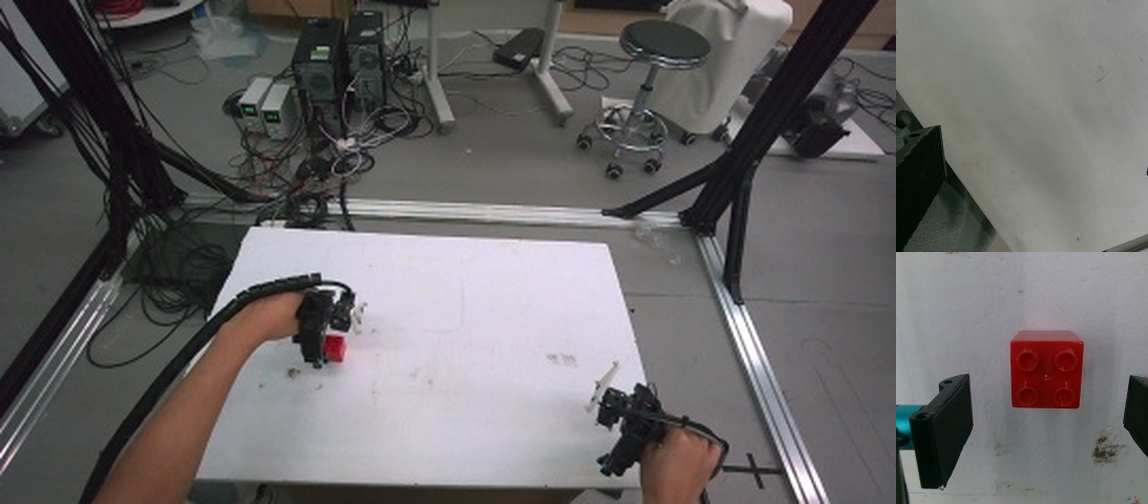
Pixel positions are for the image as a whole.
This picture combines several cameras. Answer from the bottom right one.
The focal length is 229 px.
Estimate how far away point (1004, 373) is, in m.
0.142
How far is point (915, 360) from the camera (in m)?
0.142
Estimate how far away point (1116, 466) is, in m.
0.159
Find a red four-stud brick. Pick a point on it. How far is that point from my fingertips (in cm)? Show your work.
Where the fingertips would meet: at (1045, 393), depth ≈ 11.4 cm
Red four-stud brick: at (1045, 368), depth ≈ 9.9 cm
Forward = object depth − fingertip depth = 9.9 − 11.4 = -1.5 cm
Right of the fingertips ≈ -0.1 cm
Down from the fingertips ≈ -1.1 cm
Total distance = √(forward² + right² + down²) = √((-1.5)² + (-0.1)² + (-1.1)²) = 1.9 cm
